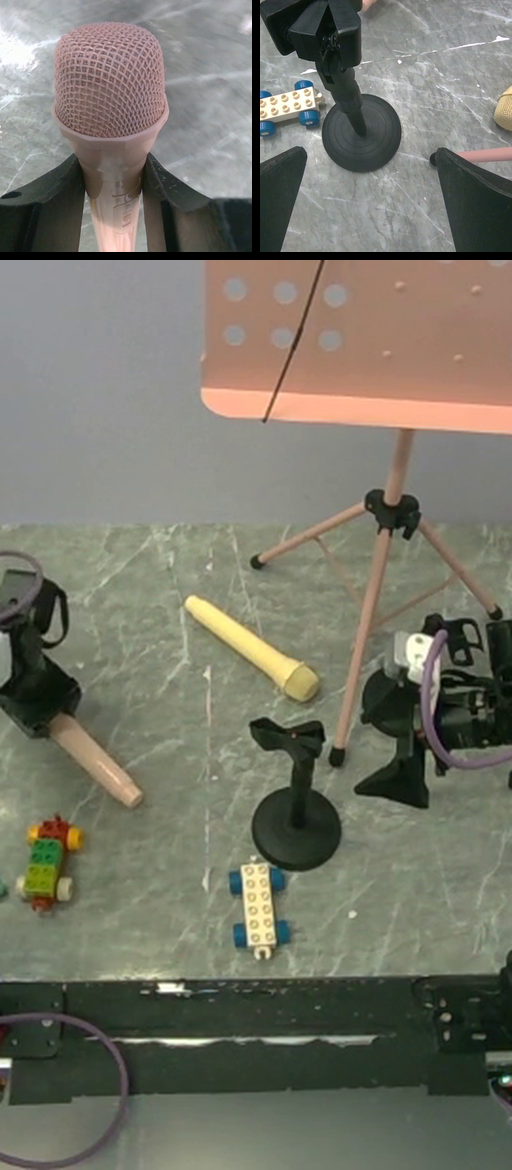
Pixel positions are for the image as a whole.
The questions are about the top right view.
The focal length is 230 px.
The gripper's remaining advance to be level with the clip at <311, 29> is 0.022 m.
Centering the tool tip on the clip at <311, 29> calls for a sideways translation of 0.026 m to the left.
